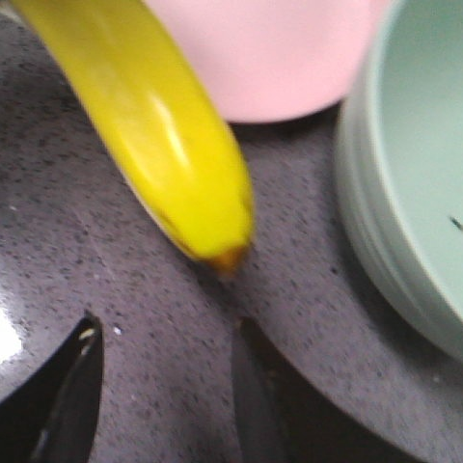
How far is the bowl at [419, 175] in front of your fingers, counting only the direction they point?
That'd be 15.6cm.
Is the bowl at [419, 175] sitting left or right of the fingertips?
Right, judging by the image.
